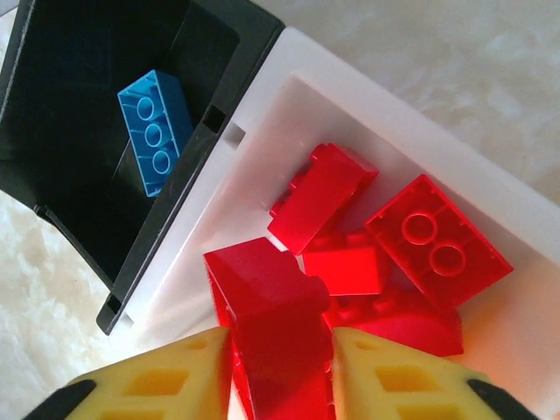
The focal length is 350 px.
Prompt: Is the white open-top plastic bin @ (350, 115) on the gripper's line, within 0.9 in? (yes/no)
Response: no

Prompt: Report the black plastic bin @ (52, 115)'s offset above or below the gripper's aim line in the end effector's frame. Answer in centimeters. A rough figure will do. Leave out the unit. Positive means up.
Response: 4

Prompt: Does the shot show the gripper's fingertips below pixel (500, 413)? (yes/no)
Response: no

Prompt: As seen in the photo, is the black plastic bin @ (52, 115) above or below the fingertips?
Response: above

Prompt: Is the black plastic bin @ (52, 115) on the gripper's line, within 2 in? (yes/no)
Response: no

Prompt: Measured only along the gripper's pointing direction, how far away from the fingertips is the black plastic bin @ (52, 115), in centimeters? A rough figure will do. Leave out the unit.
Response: 12

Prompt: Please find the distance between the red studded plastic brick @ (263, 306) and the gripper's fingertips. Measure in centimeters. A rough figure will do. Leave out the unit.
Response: 2

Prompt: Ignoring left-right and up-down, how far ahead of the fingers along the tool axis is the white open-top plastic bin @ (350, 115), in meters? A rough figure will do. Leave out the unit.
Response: 0.03

